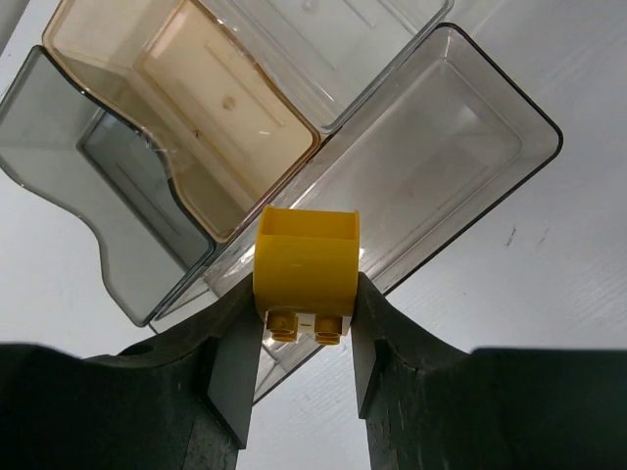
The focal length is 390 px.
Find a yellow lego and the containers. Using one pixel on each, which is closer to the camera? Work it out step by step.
Yellow lego: at (306, 257), depth ≈ 12.2 cm
Containers: at (446, 147), depth ≈ 23.1 cm
Compare the depths: 12.2 < 23.1
Closer: yellow lego
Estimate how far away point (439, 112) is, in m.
0.23
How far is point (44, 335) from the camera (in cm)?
34.4
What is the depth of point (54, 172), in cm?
26.9
